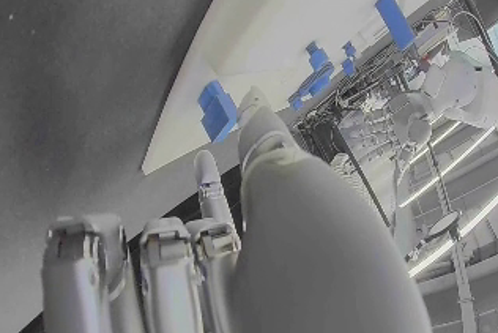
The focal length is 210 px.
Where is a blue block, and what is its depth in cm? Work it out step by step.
Position in the image: (219, 112)
Opposite edges: (204, 117), (232, 103)
Size in the image = √((232 − 204)² + (117 − 103)²) = 31 px
True size ≈ 2.0 cm
Depth = focal length × true size / size in the image = 210 × 2.0 / 31 = 13.5 cm
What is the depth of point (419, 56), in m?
0.759
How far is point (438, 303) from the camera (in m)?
2.456
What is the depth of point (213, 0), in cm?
7.9
